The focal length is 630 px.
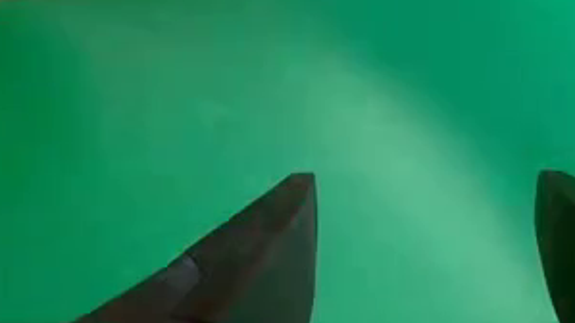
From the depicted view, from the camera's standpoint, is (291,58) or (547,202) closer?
(547,202)

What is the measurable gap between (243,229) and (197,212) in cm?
25.1

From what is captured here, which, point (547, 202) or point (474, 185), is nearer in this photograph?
point (547, 202)

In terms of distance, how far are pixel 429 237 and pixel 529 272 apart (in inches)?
2.25

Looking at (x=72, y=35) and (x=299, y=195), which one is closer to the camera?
(x=299, y=195)

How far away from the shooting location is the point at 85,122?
12.86 inches

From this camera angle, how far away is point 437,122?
0.310 meters

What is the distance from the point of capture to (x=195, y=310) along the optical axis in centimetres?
6.5

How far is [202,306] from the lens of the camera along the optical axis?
2.58 inches

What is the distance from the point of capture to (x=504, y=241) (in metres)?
0.320

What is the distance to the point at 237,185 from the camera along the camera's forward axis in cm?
32.7

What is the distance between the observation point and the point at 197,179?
0.328 metres

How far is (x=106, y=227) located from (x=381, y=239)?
140 millimetres

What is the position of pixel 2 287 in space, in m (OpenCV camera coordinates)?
(-0.143, 0.063, 0.350)

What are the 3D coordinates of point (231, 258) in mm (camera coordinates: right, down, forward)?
(-6, 11, 76)

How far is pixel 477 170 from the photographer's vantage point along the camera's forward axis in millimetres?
314

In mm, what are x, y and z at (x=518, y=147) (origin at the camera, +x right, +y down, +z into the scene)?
(119, -7, 309)

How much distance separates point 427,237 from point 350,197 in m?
0.046

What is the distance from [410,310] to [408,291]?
0.035 ft

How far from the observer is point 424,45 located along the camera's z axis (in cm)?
30.2
